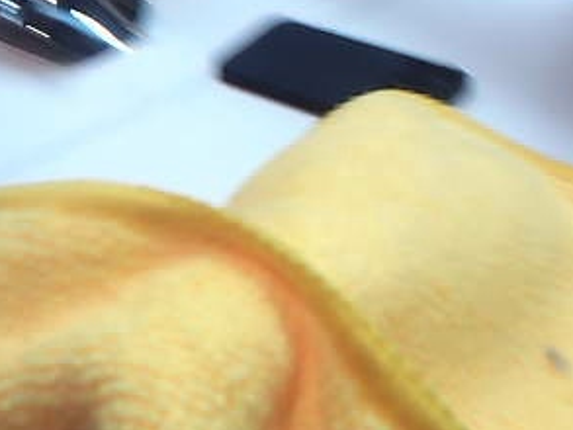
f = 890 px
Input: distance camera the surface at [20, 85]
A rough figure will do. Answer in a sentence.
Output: The z-distance from the camera to the surface at [20, 85] is 0.61 metres.
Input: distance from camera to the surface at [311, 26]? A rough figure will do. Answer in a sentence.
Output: The surface at [311, 26] appears at a camera distance of 0.63 metres.
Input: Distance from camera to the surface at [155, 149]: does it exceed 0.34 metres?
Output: Yes.
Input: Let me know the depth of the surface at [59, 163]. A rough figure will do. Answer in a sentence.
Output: The camera depth at the surface at [59, 163] is 0.54 metres.
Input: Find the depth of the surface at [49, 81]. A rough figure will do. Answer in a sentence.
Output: In this image, the depth of the surface at [49, 81] is roughly 0.61 metres.
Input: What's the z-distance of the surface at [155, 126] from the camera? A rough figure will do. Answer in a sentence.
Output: Looking through the camera, the surface at [155, 126] is about 0.56 metres away.
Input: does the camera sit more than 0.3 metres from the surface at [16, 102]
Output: Yes.
